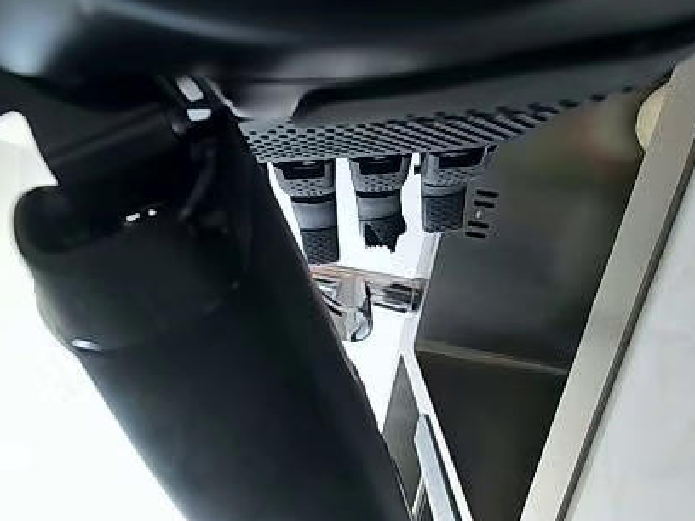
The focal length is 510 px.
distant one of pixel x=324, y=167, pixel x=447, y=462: pixel x=447, y=462
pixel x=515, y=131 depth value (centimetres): 9.0
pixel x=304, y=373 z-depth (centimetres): 7.0
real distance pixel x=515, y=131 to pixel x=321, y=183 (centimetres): 6.7
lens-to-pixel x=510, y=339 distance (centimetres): 50.4
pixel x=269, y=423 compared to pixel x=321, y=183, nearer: pixel x=269, y=423
